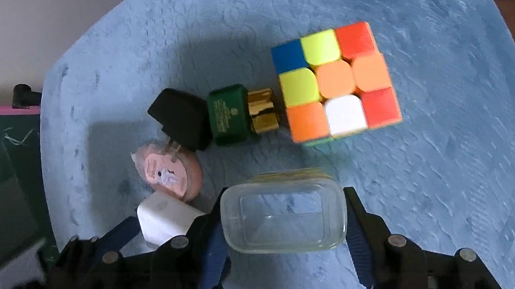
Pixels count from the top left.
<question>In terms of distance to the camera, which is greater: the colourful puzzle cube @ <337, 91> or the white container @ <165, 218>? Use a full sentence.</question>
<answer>Of the colourful puzzle cube @ <337, 91> and the white container @ <165, 218>, the more remote from the camera is the white container.</answer>
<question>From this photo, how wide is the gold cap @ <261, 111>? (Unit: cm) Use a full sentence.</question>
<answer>The span of the gold cap @ <261, 111> from edge to edge is 1.6 cm.</answer>
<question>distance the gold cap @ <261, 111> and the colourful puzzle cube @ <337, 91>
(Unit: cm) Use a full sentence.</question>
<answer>Between the gold cap @ <261, 111> and the colourful puzzle cube @ <337, 91>, the distance is 5.4 cm.</answer>
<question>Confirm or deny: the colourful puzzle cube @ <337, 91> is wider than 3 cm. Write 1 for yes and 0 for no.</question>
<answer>1</answer>
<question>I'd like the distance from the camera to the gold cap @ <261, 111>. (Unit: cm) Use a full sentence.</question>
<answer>The camera sees the gold cap @ <261, 111> at a depth of 15.2 cm.</answer>
